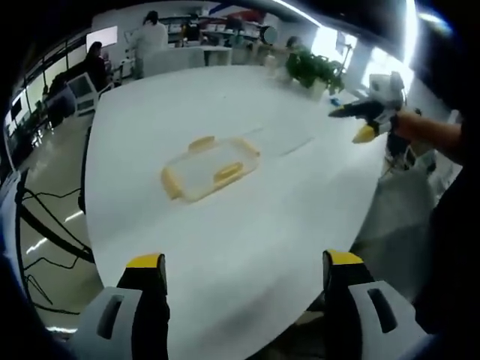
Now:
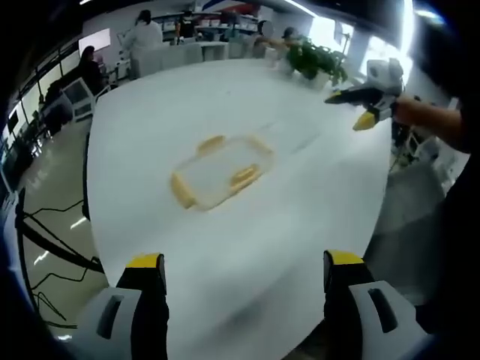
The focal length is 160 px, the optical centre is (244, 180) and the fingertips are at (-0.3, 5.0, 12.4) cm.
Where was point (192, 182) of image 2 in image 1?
[182, 177]
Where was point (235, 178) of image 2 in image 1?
[219, 175]
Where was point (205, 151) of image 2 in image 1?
[196, 150]
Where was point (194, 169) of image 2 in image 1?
[184, 166]
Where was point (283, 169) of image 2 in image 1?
[268, 169]
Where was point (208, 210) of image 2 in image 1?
[193, 202]
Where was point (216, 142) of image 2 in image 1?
[207, 142]
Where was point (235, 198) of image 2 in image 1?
[219, 193]
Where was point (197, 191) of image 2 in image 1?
[185, 185]
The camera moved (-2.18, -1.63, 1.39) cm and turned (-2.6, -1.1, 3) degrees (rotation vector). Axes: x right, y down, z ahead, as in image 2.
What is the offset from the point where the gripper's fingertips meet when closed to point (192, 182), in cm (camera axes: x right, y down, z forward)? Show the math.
Match in image 1: (182, 177)
Lens distortion: small
Without the rotation = (182, 177) rotated by (2.6, 1.1, -3) degrees = (185, 173)
Shift in y = 173 - 182 = -9 px, too small to triangulate
Estimated depth: about 26.8 cm
Right of the camera: about -9.0 cm
Down from the camera: about 0.4 cm
Offset = (right, down, depth) - fingertips = (-9.0, 0.4, 26.8) - (-0.3, 5.0, 12.4) = (-8.7, -4.6, 14.4) cm
Would the fingertips close on that exact spot? no
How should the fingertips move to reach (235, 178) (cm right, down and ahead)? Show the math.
Match in image 1: (219, 175)
Lens distortion: small
Without the rotation = (219, 175) rotated by (2.6, 1.1, -3) degrees = (222, 169)
Shift in x = 222 - 235 = -13 px
Pixels from centre = 222 - 244 = -22 px
Depth = (focal length * move right - pixels from centre * move ahead) / shift = (160 * (-2.18) - (-22) * 1.39) / (-13) = (-348.8 - (-30.58)) / (-13) = -318.22 / (-13) = 24.5 cm
Right of the camera: about -1.5 cm
Down from the camera: about -0.2 cm
Offset = (right, down, depth) - fingertips = (-1.5, -0.2, 24.5) - (-0.3, 5.0, 12.4) = (-1.2, -5.2, 12.1) cm
Would the fingertips close on that exact spot? no
